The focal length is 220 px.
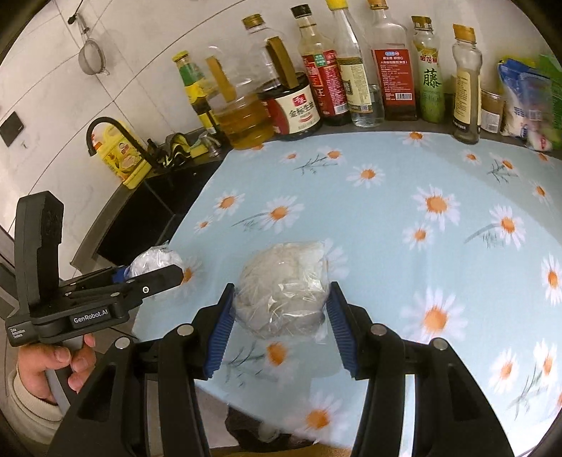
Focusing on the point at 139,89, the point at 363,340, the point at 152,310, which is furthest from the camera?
the point at 139,89

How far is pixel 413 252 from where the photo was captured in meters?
0.192

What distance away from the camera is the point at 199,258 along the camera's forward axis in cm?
29.6

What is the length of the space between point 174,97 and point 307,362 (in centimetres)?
68.2

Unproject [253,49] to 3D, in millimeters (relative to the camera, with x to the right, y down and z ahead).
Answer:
(-49, -318, 290)

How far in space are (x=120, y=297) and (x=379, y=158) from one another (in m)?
0.341

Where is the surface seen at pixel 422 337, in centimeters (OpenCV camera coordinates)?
(12.2, 9.2, 14.1)

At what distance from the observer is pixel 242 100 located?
369 millimetres

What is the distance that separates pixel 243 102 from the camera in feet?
1.222

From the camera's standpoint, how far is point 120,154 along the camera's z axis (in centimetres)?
55.6

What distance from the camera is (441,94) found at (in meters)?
0.250

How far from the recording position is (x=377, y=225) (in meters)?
0.226

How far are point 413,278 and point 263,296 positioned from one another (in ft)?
0.519

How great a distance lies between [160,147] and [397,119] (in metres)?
0.706

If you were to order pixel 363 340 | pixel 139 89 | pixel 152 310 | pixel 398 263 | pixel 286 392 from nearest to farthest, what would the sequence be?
1. pixel 363 340
2. pixel 286 392
3. pixel 398 263
4. pixel 152 310
5. pixel 139 89

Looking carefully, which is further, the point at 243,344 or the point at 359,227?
the point at 359,227

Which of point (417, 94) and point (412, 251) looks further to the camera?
point (417, 94)

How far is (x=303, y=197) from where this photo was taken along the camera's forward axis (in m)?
0.294

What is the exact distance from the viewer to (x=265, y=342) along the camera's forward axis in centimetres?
19.3

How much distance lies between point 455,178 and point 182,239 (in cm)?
42.1

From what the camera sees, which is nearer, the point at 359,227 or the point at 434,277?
the point at 434,277

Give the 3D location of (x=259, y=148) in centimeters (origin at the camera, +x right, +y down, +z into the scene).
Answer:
(-4.3, -16.4, 42.8)

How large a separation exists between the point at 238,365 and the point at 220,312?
14.0cm
